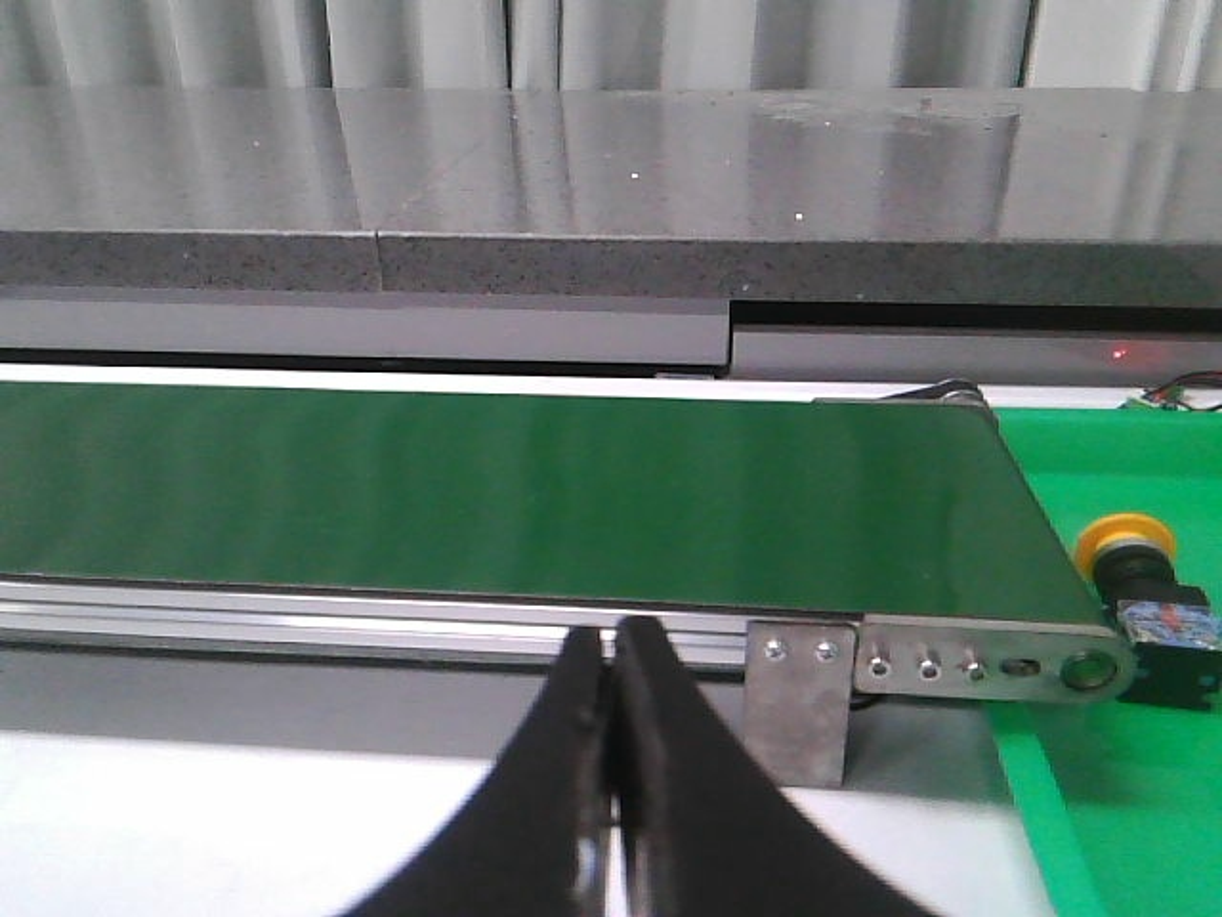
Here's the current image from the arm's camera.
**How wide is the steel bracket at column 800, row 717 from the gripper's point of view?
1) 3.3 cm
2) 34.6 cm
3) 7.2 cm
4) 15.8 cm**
1)

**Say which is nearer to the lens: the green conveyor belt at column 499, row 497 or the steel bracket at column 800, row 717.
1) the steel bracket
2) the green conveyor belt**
1)

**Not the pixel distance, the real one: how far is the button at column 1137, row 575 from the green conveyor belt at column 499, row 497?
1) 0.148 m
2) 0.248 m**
2)

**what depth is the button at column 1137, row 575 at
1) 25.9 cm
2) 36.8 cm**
2)

